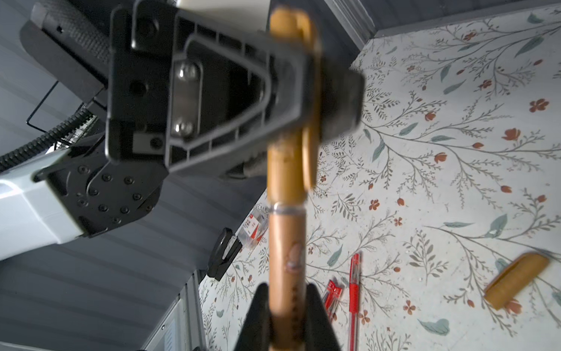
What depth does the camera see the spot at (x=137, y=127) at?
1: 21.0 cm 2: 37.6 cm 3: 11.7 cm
3

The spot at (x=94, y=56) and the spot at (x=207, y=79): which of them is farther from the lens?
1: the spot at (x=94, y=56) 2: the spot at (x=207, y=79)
1

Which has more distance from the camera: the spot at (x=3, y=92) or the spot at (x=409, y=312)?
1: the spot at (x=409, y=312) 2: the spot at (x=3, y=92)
2

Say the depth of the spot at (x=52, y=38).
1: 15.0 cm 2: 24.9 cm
1

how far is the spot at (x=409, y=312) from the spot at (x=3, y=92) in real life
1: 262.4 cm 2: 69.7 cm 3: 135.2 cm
2

